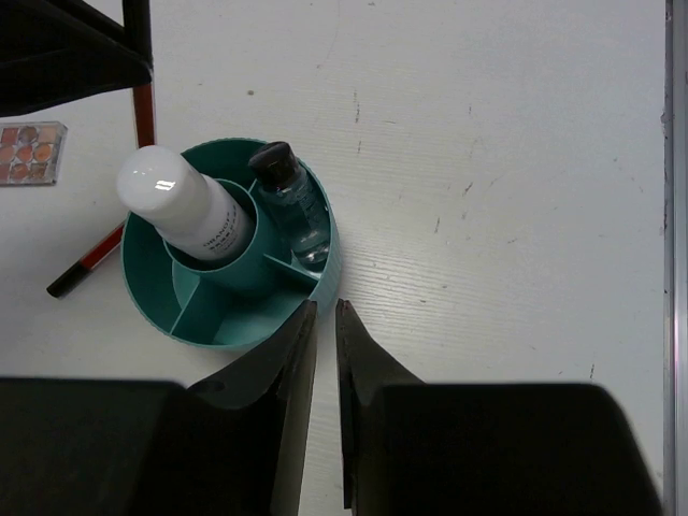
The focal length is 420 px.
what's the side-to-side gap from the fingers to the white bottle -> Left 71 mm.
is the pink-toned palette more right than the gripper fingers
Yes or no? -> No.
